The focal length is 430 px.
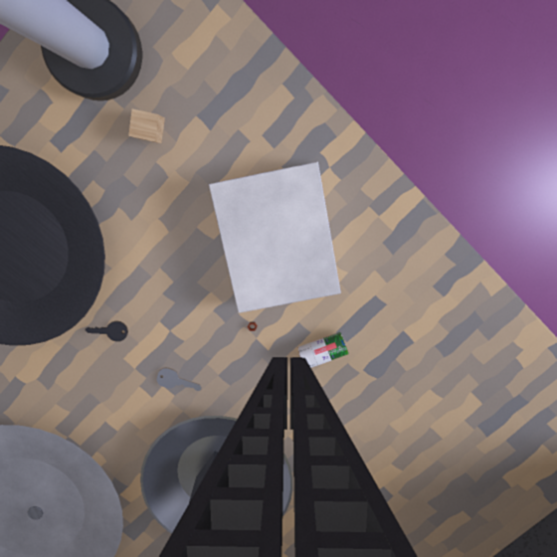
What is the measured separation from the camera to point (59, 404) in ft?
1.66

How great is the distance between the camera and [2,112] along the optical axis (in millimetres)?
433

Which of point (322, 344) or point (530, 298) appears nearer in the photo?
point (322, 344)

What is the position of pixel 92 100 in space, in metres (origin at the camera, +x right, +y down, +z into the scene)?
(-0.185, -0.177, 0.431)

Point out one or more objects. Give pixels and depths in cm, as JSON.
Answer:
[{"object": "plate", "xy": [44, 251], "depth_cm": 46.1}, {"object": "battery", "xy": [323, 349], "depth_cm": 46.2}, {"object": "box", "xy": [276, 237], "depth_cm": 42.3}, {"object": "nut", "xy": [251, 323], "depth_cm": 47.7}, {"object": "key", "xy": [174, 379], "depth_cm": 49.4}, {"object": "cube", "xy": [146, 125], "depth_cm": 41.2}]

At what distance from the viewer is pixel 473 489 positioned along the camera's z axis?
0.53m

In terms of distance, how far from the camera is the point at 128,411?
0.51 m

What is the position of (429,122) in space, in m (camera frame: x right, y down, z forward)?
(0.365, -0.377, 1.048)

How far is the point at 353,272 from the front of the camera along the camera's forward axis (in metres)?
0.47

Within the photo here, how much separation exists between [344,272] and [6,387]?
41.0cm

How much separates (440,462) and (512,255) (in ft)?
2.56

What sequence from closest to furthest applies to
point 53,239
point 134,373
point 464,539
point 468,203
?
1. point 53,239
2. point 134,373
3. point 464,539
4. point 468,203

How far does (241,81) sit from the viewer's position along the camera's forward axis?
426 millimetres

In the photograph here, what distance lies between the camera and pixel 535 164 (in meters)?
1.07

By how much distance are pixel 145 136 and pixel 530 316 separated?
1.471ft

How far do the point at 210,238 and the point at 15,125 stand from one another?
0.734 ft

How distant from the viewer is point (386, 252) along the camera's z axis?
1.521 feet

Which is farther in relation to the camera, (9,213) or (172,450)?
(172,450)
